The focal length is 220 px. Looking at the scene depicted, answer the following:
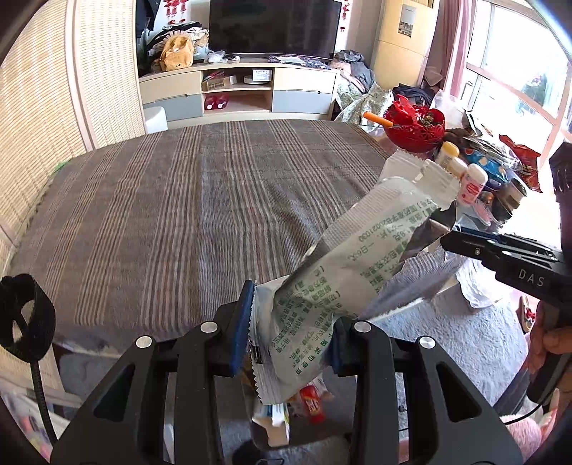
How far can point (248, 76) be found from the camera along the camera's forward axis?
1323 mm

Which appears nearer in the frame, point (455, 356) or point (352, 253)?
point (352, 253)

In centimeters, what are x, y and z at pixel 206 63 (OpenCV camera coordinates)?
(-56.1, -116.8, 113.9)

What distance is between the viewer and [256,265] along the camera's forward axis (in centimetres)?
27.0

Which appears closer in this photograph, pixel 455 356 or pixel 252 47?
pixel 455 356

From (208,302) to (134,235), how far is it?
16.8cm

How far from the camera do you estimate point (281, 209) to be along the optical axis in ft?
1.11

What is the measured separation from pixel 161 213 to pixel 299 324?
0.31 meters

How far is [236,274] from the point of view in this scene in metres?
0.26

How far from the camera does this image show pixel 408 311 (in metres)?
0.64

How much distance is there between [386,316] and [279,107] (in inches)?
58.94

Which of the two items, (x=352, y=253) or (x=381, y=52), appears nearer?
(x=352, y=253)

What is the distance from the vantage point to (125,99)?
0.69 m

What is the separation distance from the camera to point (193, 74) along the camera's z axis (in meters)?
1.11

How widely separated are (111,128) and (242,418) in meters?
1.09

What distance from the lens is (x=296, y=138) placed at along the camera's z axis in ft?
1.68

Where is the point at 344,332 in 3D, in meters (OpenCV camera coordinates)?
(0.023, 0.040, 0.078)
